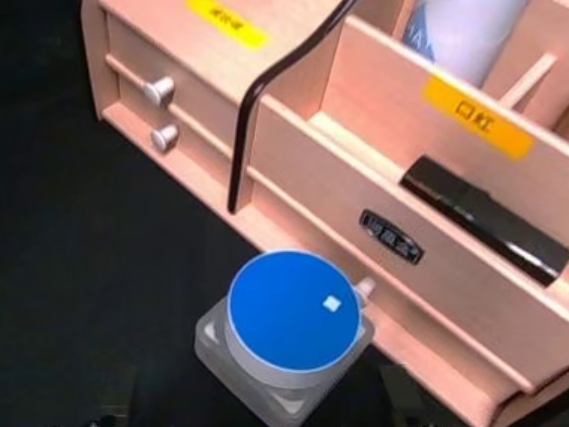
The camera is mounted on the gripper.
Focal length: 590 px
**Question:** Give the depth of the watermelon frost at <294, 318> relative to the camera. Roughly is fine.
**Answer:** Roughly 234 millimeters.

**Question:** how far apart the watermelon frost at <294, 318> and the black tube at <488, 220>
Roughly is fine.
**Answer:** Roughly 99 millimeters.

**Question:** Camera distance of the black tube at <488, 220>? Roughly is fine.
**Answer:** Roughly 266 millimeters.

**Question:** Find the depth of the surface at <225, 312>. Roughly is fine.
**Answer:** Roughly 250 millimeters.

**Question:** How far are the surface at <523, 180> and the surface at <524, 345> from each other? Roughly is fine.
**Answer:** Roughly 70 millimeters.

